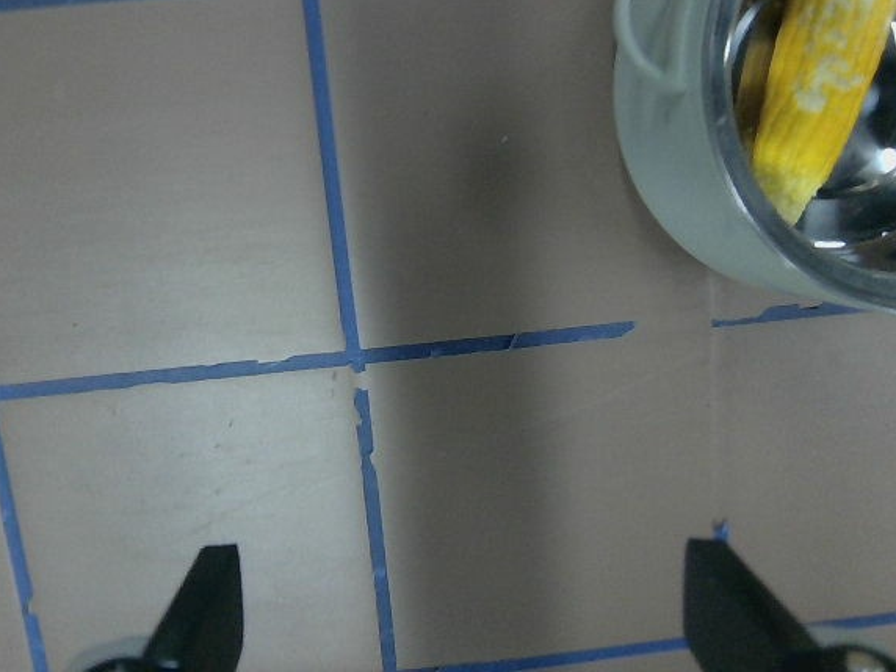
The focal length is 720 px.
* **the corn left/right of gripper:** Right
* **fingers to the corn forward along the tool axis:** 10.0 in
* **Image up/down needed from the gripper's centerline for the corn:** Up
